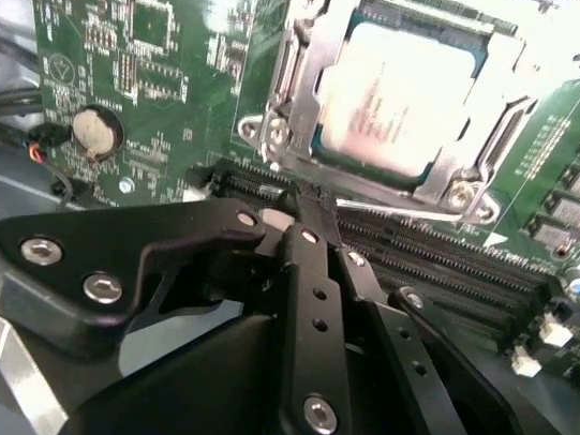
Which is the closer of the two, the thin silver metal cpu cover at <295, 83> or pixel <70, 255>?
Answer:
pixel <70, 255>
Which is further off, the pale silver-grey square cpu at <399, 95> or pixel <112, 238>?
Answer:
the pale silver-grey square cpu at <399, 95>
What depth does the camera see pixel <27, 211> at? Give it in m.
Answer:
roughly 0.194m
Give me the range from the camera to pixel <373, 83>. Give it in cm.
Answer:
roughly 13.9cm
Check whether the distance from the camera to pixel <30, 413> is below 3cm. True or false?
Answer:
false
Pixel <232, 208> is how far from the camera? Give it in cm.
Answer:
roughly 11.2cm
